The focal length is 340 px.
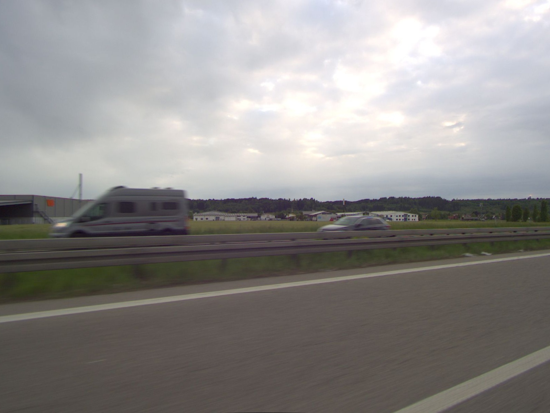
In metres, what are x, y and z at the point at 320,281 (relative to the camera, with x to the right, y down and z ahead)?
(0.95, 1.50, 7.08)

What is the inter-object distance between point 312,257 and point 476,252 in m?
7.00

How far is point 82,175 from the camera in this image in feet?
68.4

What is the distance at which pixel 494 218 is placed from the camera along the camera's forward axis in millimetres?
46147

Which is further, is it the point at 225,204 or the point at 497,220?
the point at 497,220

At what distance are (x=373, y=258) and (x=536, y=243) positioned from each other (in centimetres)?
1084

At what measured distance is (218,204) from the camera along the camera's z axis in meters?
17.7

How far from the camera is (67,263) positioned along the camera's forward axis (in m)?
5.90

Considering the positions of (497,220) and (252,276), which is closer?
(252,276)

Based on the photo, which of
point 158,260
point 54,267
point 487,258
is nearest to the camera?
point 54,267

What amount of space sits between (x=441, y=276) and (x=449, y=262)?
2.68m

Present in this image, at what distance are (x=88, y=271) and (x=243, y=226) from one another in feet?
72.1

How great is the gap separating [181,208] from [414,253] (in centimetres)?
1078

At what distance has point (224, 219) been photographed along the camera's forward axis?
58.5 feet

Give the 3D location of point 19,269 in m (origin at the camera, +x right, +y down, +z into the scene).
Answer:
(-4.28, 1.01, 5.55)

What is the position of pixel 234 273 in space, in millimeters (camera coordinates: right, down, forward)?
(-898, 1404, 7411)

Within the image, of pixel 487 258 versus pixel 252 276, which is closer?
pixel 252 276

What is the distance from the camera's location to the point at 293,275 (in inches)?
305

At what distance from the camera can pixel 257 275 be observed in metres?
7.46

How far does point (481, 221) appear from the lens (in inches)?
1874

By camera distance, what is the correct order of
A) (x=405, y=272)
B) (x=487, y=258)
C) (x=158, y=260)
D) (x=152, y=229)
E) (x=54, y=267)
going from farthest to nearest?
1. (x=152, y=229)
2. (x=487, y=258)
3. (x=405, y=272)
4. (x=158, y=260)
5. (x=54, y=267)

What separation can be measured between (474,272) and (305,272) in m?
4.14

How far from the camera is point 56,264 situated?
5.79 metres
